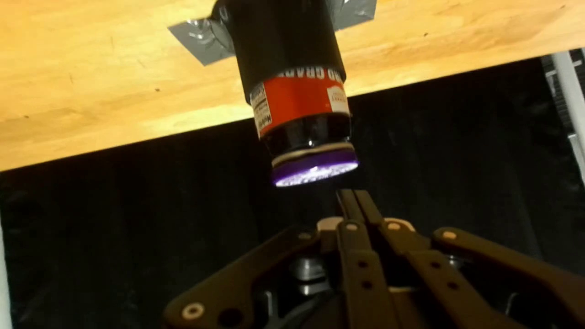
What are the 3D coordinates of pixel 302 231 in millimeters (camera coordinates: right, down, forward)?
(3, 24, 123)

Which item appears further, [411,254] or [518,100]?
[518,100]

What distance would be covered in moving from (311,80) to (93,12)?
0.501 ft

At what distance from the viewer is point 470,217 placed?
74.0 centimetres

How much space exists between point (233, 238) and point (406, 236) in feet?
2.121

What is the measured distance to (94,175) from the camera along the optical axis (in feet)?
2.498

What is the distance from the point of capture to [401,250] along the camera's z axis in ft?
0.369

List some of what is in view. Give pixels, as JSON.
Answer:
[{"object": "thin tan band", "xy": [332, 147]}]

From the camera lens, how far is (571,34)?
470 millimetres

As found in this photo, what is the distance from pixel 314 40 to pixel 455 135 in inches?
25.62

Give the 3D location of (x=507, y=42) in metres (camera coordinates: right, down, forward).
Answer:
(0.284, -0.165, 0.446)

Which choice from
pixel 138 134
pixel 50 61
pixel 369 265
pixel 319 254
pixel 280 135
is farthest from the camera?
pixel 138 134

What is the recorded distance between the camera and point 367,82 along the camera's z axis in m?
0.470

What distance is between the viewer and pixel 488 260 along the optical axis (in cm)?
10.8

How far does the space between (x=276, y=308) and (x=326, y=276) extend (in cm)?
2.2

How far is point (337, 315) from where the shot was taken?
84 mm

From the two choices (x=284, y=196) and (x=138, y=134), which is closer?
(x=138, y=134)

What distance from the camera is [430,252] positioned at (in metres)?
0.105
